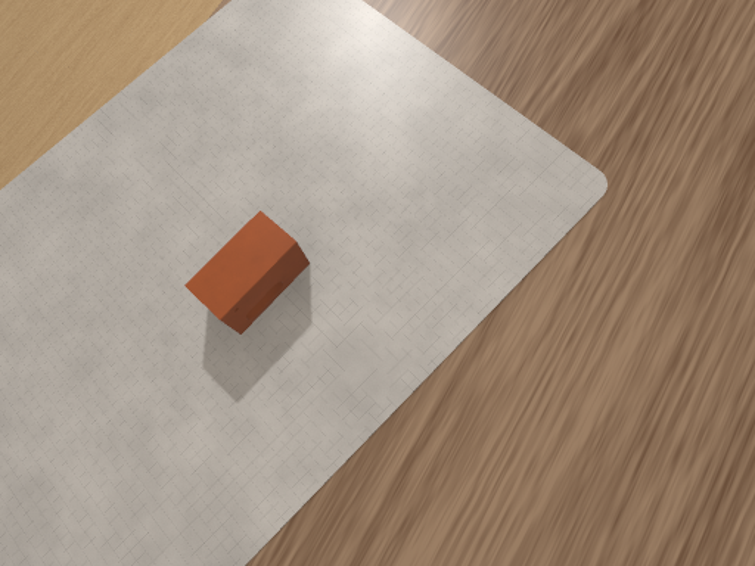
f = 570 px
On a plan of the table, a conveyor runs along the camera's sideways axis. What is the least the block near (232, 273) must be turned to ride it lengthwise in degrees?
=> 48°
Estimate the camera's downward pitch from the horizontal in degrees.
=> 70°
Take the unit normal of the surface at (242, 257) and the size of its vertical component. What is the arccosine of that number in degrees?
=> 0°
